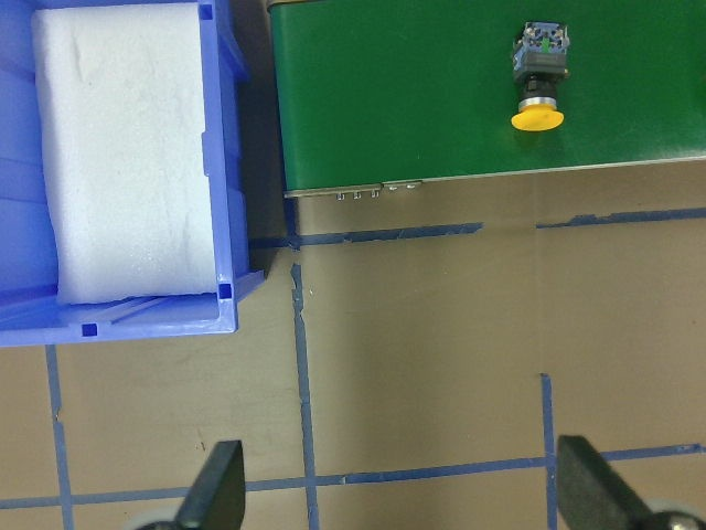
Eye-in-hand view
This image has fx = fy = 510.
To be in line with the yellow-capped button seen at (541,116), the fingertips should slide 13.4 centimeters right.
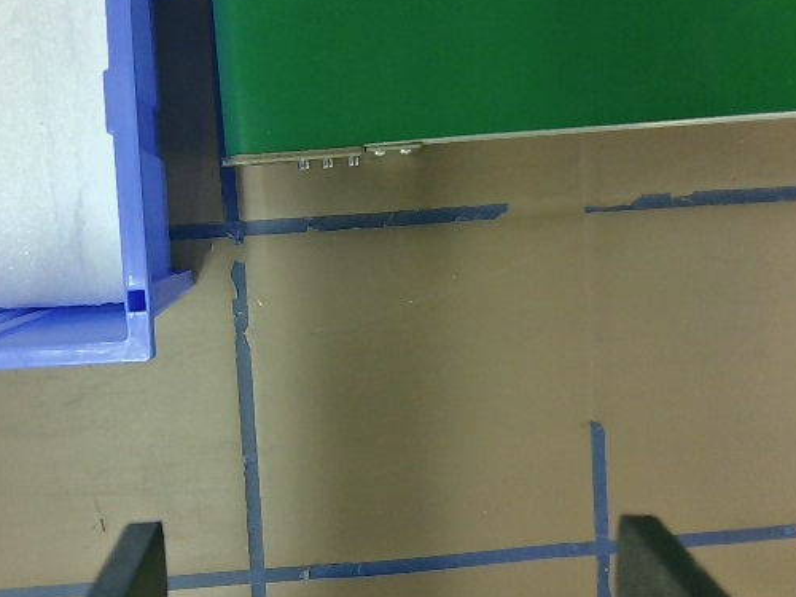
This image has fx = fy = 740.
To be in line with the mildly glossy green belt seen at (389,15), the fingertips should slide 2.2 centimeters right.
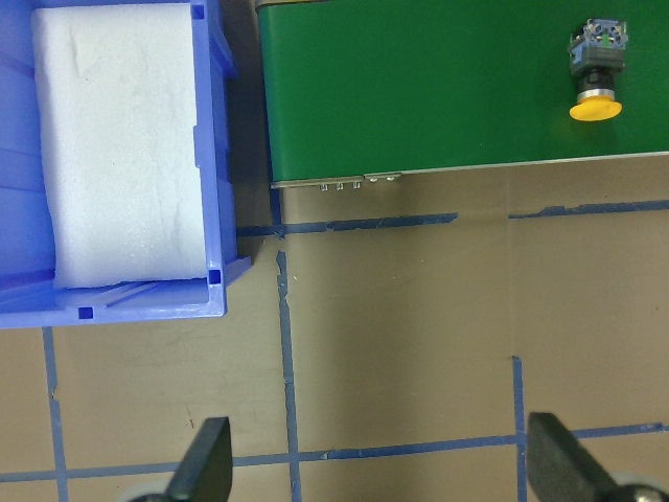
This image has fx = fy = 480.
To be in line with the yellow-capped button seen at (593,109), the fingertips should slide 20.2 centimeters right.
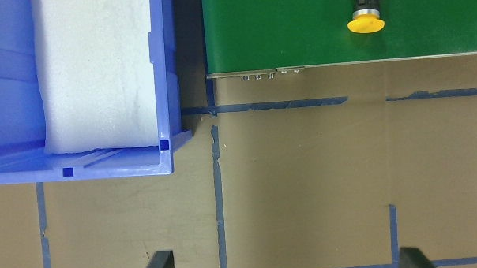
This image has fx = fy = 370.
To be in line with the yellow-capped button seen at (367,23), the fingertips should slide 11.2 centimeters right.
